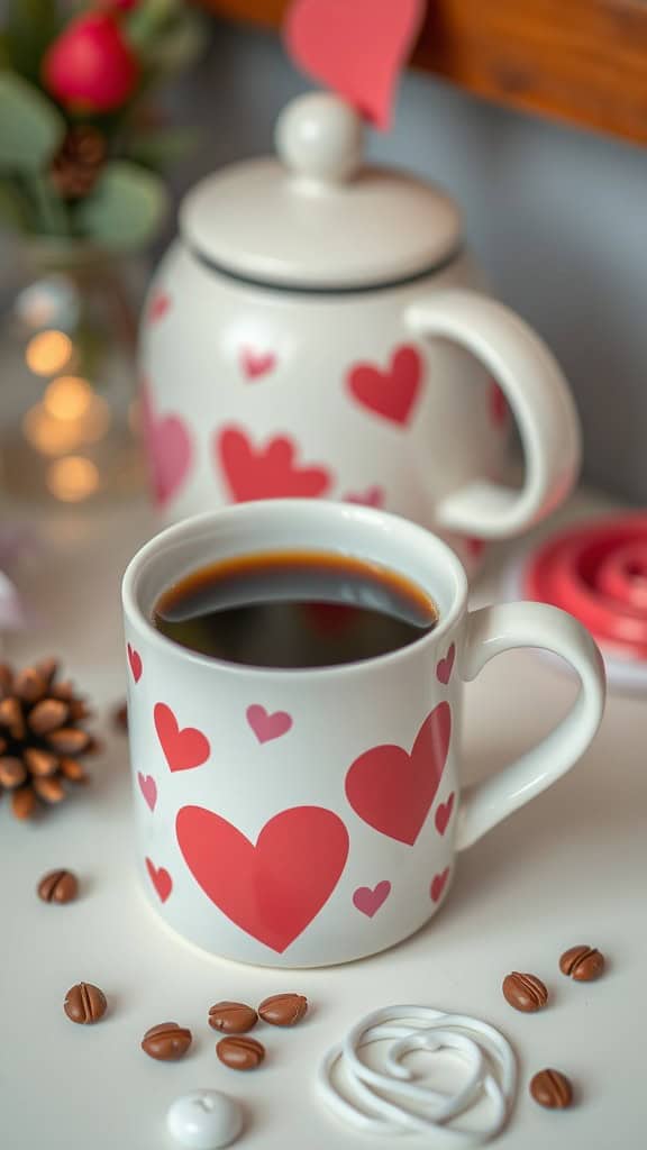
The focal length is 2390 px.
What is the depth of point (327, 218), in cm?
76.6
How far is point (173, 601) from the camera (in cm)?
66.1
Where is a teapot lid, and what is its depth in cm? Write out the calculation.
Position in the image: (318, 209)
Endpoints: (184, 202), (458, 219)
Apparent span = √((458 − 184)² + (219 − 202)²) = 275 px
Actual span ≈ 8.9 cm
Depth = focal length × actual span / apparent span = 2390 × 8.9 / 275 = 77.3 cm
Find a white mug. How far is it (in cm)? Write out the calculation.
Position in the image: (324, 751)
Endpoints: (175, 927), (465, 578)
Apparent span = √((465 − 175)² + (927 − 578)²) = 454 px
Actual span ≈ 12.0 cm
Depth = focal length × actual span / apparent span = 2390 × 12.0 / 454 = 63.2 cm
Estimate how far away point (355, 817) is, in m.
0.626
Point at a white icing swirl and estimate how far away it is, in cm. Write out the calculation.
Position in the image: (415, 1096)
Endpoints: (320, 1073), (516, 1078)
Apparent span = √((516 − 320)² + (1078 − 1073)²) = 196 px
Actual span ≈ 5.0 cm
Depth = focal length × actual span / apparent span = 2390 × 5.0 / 196 = 61.0 cm
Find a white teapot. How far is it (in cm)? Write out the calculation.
Position in the image: (342, 348)
Endpoints: (183, 221), (549, 511)
Apparent span = √((549 − 183)² + (511 − 221)²) = 467 px
Actual span ≈ 15.0 cm
Depth = focal length × actual span / apparent span = 2390 × 15.0 / 467 = 76.8 cm
